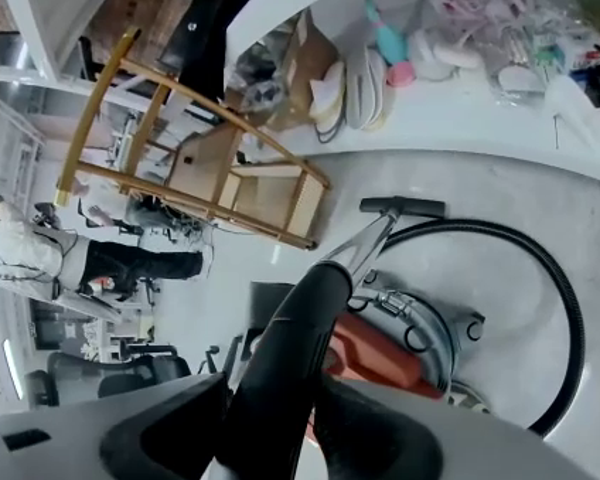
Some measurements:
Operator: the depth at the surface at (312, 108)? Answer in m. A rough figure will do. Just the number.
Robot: 0.61
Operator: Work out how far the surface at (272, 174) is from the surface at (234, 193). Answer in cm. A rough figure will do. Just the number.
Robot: 33
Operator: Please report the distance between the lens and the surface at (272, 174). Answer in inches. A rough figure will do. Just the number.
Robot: 40
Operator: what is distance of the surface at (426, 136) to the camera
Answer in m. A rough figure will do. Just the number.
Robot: 0.47
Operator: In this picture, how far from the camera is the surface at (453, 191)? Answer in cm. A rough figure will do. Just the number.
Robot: 55
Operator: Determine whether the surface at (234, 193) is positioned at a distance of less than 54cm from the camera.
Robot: No
